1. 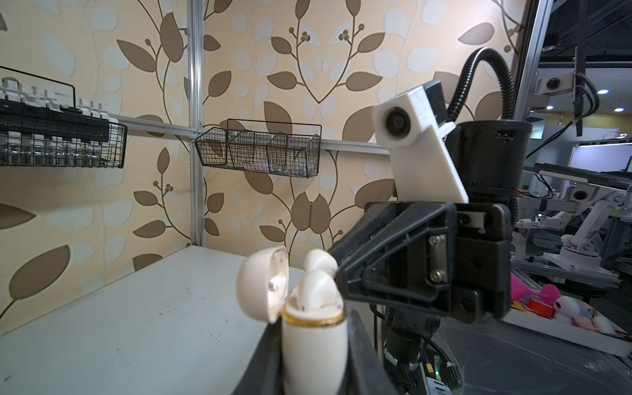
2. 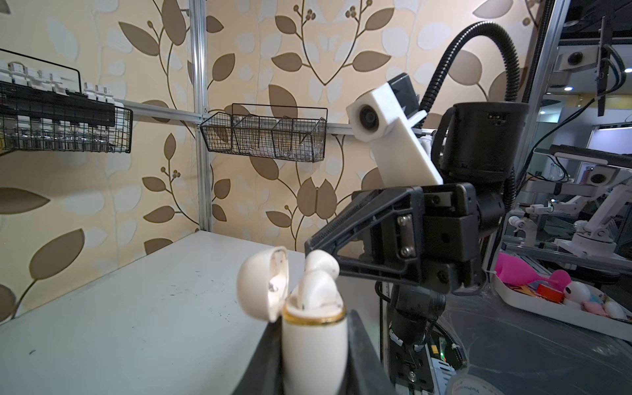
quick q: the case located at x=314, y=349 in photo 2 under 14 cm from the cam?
yes
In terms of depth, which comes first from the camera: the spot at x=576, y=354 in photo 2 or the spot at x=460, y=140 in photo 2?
the spot at x=460, y=140 in photo 2
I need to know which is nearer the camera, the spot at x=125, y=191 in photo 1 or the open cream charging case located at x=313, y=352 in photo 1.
the open cream charging case located at x=313, y=352 in photo 1
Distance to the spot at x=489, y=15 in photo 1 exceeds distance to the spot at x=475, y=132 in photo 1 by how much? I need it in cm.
roughly 39.6 cm
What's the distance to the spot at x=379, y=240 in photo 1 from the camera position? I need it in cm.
roughly 12.5 cm
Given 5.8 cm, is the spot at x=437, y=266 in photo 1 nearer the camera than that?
no
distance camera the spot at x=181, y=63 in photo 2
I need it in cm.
roughly 75.4 cm
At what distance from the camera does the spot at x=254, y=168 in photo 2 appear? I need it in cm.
roughly 84.5 cm
